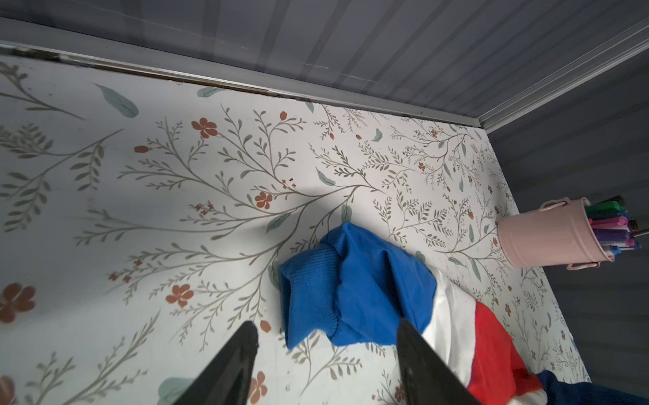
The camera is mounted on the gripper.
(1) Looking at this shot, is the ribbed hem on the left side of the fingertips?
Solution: yes
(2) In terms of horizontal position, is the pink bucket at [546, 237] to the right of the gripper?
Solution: yes
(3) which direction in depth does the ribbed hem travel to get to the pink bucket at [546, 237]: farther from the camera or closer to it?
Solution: farther
